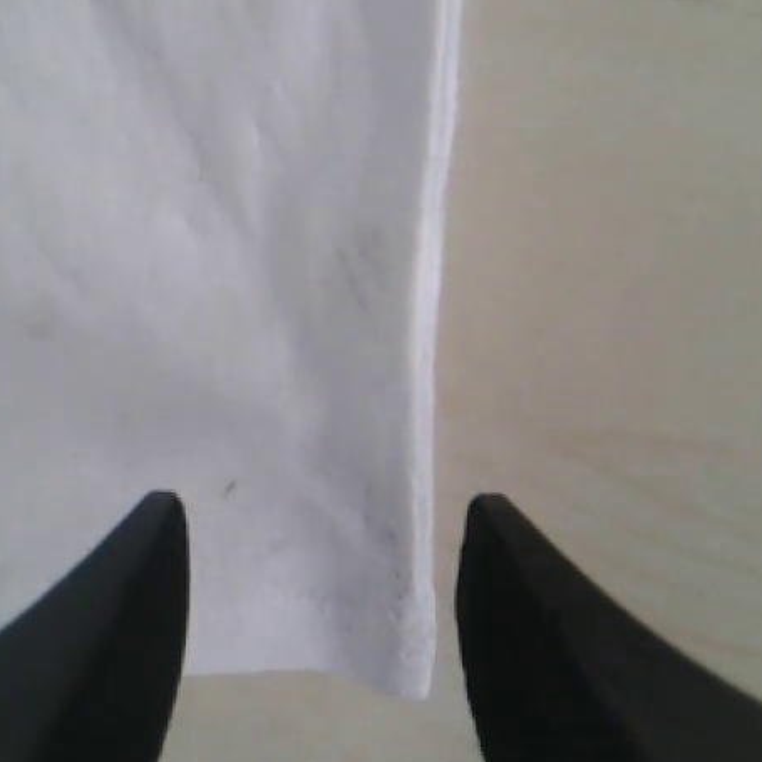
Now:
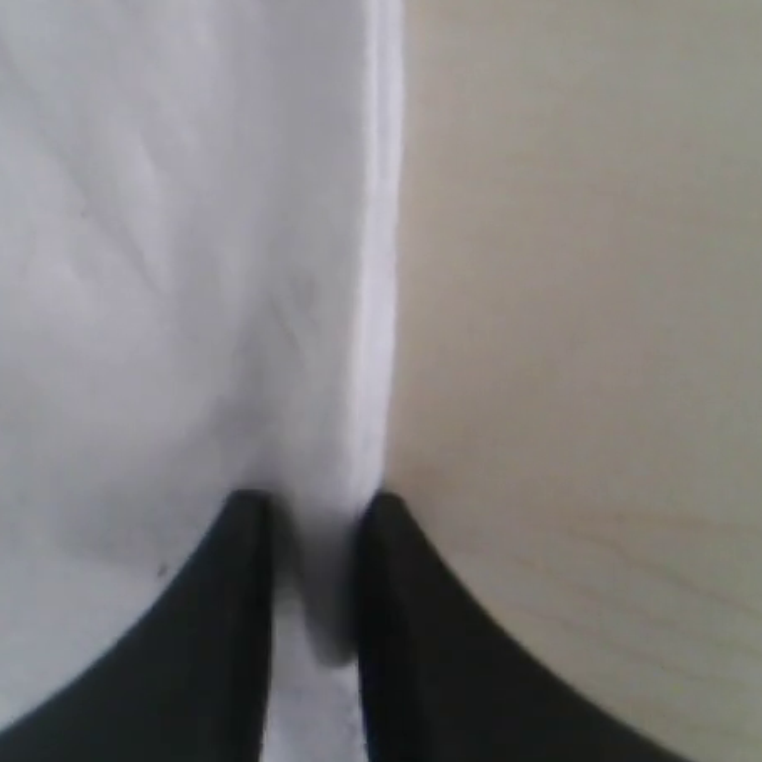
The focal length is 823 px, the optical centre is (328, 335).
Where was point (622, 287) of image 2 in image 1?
[611, 240]
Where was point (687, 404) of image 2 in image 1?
[659, 336]
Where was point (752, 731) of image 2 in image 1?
[715, 634]
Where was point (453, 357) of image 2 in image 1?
[479, 297]
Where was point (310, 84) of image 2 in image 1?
[386, 78]
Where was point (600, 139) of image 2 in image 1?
[596, 125]
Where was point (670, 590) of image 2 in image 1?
[646, 501]
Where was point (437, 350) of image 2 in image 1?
[468, 292]
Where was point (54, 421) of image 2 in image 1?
[152, 351]
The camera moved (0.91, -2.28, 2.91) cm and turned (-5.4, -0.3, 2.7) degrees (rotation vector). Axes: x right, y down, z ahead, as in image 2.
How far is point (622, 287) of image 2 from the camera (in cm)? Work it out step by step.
In image 1: (611, 240)
Lens distortion: small
Corrected for the turn = (611, 240) rotated by (5.4, 0.3, -2.7) degrees = (614, 146)
Shift in y = 146 - 287 = -141 px
Pixels from centre = 146 - 335 = -189 px
Depth = (focal length * move down - pixels from centre * move ahead) / shift = (823 * (-2.28) - (-189) * 2.91) / (-141) = (-1876.44 - (-549.99)) / (-141) = -1326.45 / (-141) = 9.4 cm
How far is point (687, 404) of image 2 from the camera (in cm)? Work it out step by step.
In image 1: (659, 336)
Lens distortion: small
Corrected for the turn = (659, 336) rotated by (5.4, 0.3, -2.7) degrees = (664, 242)
Shift in y = 242 - 404 = -162 px
Pixels from centre = 242 - 335 = -93 px
Depth = (focal length * move down - pixels from centre * move ahead) / shift = (823 * (-2.28) - (-93) * 2.91) / (-162) = (-1876.44 - (-270.63)) / (-162) = -1605.81 / (-162) = 9.9 cm
